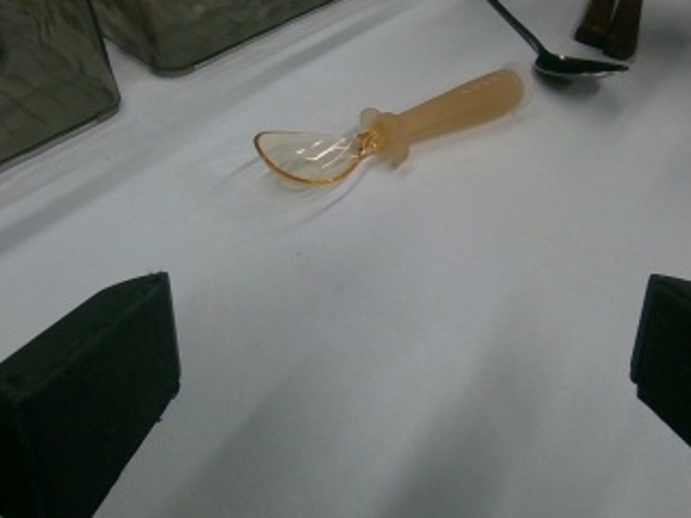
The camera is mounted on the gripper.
Q: I need to know which of the point at (119, 324) and the translucent orange plastic spoon at pixel (391, 128) is farther from the camera.
A: The translucent orange plastic spoon at pixel (391, 128)
Q: I need to know which of the point at (614, 253) and the point at (124, 450) is farther from the camera.
A: The point at (614, 253)
Q: I need to know which of the point at (439, 342) and the point at (685, 361) is farther from the camera.
A: The point at (439, 342)
Q: I need to know which of the point at (681, 113) and the point at (497, 417) is farther from the camera.
A: The point at (681, 113)
Q: What's the straight distance from the point at (681, 113) over to the point at (124, 450)? No need to be exact.
A: 28 cm
